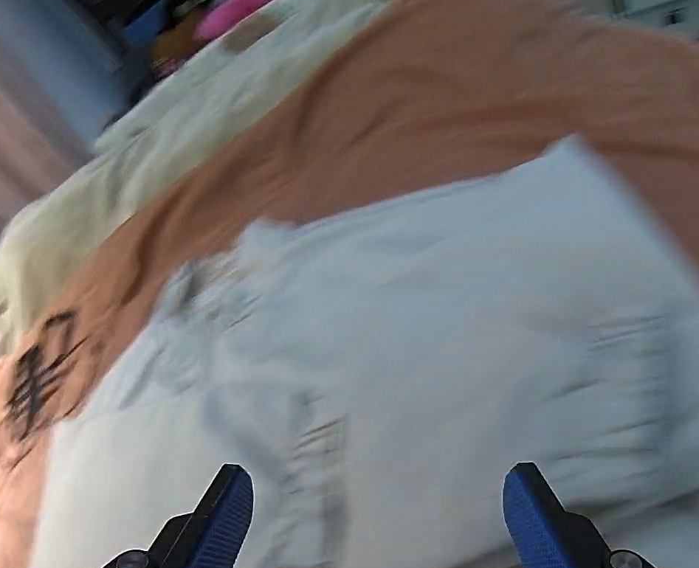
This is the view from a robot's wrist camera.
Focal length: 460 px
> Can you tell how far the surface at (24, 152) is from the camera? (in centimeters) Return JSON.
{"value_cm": 122.1}
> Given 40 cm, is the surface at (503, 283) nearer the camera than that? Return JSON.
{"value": true}
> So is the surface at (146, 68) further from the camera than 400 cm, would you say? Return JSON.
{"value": false}
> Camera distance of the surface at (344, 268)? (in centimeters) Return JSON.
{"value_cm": 40.1}
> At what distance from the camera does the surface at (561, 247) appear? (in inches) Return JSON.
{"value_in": 10.0}
